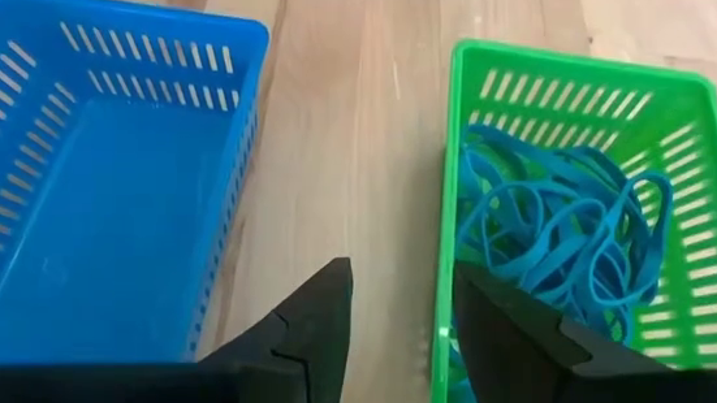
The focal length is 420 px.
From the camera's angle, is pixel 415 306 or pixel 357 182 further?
pixel 357 182

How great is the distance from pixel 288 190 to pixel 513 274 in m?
0.109

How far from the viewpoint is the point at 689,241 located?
0.167 meters

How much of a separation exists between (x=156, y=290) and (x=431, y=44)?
196 mm

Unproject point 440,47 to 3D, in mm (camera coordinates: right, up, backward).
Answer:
(48, 91, -249)

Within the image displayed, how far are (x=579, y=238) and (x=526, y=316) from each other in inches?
4.24

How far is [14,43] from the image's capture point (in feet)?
0.584

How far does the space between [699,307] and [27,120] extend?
288mm

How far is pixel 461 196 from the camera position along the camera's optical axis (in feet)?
0.571

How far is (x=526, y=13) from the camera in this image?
26.4cm

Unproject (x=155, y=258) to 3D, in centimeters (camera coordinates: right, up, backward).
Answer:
(-9.0, -2.5, -18.8)

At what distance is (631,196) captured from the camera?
0.628 ft

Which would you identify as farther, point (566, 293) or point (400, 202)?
point (400, 202)

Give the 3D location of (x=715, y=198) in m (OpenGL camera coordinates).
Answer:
(0.138, 0.001, -0.160)

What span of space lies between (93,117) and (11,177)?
4.7 centimetres

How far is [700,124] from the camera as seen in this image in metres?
0.173

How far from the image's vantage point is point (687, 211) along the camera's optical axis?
171 mm

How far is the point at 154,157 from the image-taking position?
0.207m

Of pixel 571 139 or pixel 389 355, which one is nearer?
pixel 389 355

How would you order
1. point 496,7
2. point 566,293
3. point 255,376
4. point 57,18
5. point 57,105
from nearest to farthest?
point 255,376 → point 566,293 → point 57,18 → point 57,105 → point 496,7

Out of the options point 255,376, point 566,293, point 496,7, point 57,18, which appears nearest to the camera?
point 255,376

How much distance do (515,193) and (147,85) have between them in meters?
0.178

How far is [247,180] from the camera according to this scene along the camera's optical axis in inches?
8.18
